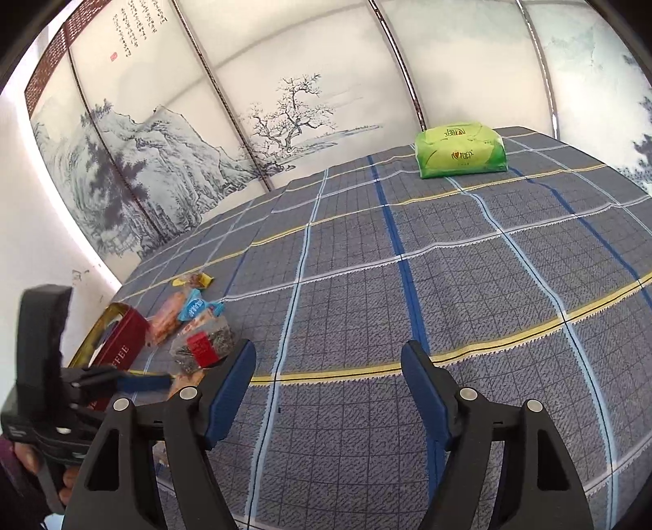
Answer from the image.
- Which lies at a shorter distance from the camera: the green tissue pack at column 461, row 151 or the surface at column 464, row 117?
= green tissue pack at column 461, row 151
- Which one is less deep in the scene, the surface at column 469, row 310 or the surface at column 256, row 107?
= surface at column 469, row 310
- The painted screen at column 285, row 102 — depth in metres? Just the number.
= 0.557
